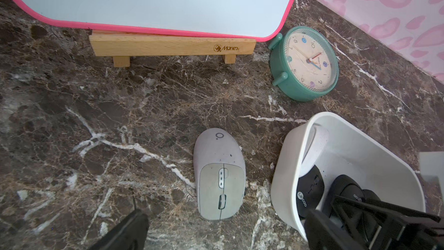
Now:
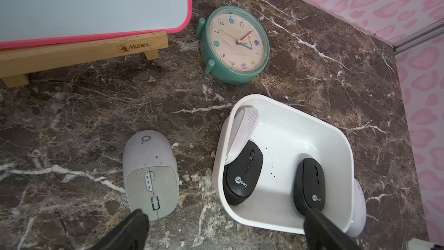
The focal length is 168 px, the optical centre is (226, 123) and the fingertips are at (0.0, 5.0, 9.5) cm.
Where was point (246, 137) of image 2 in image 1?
[318, 155]
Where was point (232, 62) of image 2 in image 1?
[302, 79]
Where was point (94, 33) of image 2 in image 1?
[199, 30]
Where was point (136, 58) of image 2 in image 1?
[214, 60]
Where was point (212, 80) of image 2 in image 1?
[278, 93]
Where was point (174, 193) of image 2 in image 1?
[240, 195]
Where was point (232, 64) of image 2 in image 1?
[302, 81]
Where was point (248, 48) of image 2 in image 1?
[317, 67]
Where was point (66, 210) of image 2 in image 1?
[139, 189]
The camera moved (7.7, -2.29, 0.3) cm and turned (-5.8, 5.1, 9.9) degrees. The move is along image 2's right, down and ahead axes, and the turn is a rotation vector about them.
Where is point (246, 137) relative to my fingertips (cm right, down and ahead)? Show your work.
Match in image 1: (318, 155)
Lens distortion: small
Corrected for the turn = (318, 155) rotated by (5.8, -5.1, -9.9) degrees = (301, 123)
Parallax in x = 301 − 246 = 55 px
Pixels from centre = 301 − 226 = 75 px
Depth = (focal length × move right − pixels from centre × move ahead) / parallax = (168 × 7.7 − 75 × 0.3) / 55 = (1293.6 − 22.5) / 55 = 1271.1 / 55 = 23.1 cm
Right of the camera = (x − centre x) × depth / focal length = (246 − 226) × 23.1 / 168 = 2.8 cm
Down from the camera = (y − centre y) × depth / focal length = (137 − 123) × 23.1 / 168 = 1.9 cm
From the fingertips = (right, down, depth) − fingertips = (2.8, 1.9, 23.1) − (0.0, 5.0, 9.5) = (2.8, -3.1, 13.6) cm
Between the fingers? no
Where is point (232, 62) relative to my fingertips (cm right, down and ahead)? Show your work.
Match in image 1: (302, 79)
Lens distortion: small
Corrected for the turn = (302, 79) rotated by (5.8, -5.1, -9.9) degrees = (277, 51)
Parallax in x = 277 − 232 = 45 px
Pixels from centre = 277 − 226 = 51 px
Depth = (focal length × move right − pixels from centre × move ahead) / parallax = (168 × 7.7 − 51 × 0.3) / 45 = (1293.6 − 15.3) / 45 = 1278.3 / 45 = 28.4 cm
Right of the camera ≈ 1.1 cm
Down from the camera ≈ -9.6 cm
From the fingertips = (right, down, depth) − fingertips = (1.1, -9.6, 28.4) − (0.0, 5.0, 9.5) = (1.1, -14.6, 18.9) cm
Between the fingers? no
